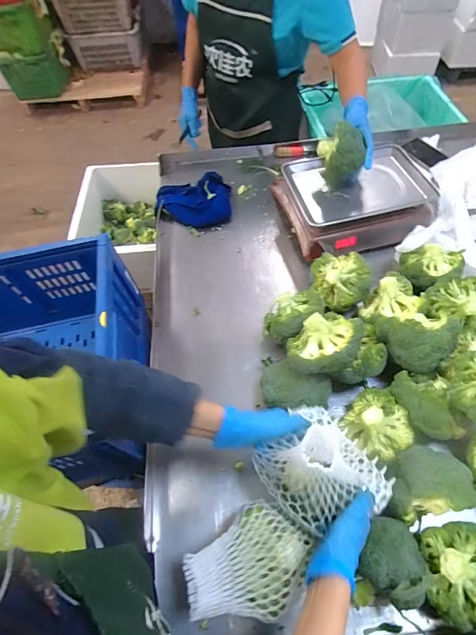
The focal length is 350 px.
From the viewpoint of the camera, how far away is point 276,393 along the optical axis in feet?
1.956

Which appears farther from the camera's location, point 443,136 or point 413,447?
point 443,136

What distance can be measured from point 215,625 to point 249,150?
1.179 m

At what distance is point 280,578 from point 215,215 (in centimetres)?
82.9

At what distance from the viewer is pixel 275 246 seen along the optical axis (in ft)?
3.057

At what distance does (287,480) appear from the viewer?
46.9cm

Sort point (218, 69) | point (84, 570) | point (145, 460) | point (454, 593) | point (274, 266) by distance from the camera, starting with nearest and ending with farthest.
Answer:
point (84, 570)
point (454, 593)
point (145, 460)
point (274, 266)
point (218, 69)

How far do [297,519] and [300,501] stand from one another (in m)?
0.027

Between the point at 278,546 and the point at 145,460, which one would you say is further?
the point at 145,460

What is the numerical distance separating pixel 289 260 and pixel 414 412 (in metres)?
0.493

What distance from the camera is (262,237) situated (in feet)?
3.096

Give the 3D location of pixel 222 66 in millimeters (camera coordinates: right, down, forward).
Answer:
(-42, -764, 1089)

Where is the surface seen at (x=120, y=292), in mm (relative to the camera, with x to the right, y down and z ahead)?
(-235, -50, 726)

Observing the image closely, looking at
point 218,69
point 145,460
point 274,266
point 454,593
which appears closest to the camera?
point 454,593

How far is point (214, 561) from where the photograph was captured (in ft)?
1.454

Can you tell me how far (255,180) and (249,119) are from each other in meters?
0.246

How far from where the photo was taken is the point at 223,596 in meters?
0.420

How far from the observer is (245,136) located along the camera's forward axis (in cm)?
121.3

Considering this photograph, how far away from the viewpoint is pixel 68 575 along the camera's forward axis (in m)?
0.246

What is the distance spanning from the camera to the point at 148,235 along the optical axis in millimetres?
1646

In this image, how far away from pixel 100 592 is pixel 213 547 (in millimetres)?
230

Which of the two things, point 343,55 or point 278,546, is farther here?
point 343,55

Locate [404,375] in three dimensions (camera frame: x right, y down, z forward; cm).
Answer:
(29.4, 10.3, 58.7)
